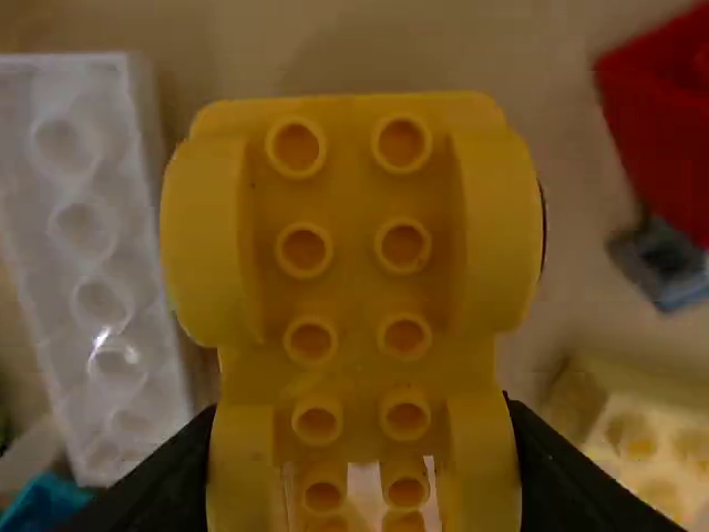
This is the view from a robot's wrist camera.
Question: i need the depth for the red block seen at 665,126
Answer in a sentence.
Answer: Its depth is about 7.8 cm.

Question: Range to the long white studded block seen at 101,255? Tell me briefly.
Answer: About 9.4 cm.

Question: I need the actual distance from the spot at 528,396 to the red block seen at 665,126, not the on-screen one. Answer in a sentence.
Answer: The distance is about 7.4 cm.

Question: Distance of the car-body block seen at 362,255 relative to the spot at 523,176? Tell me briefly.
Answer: Roughly 2.7 cm.

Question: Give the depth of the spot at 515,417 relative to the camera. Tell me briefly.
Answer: 7.7 cm, roughly.

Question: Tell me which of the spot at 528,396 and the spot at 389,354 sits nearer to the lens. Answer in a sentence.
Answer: The spot at 389,354 is nearer the lens.

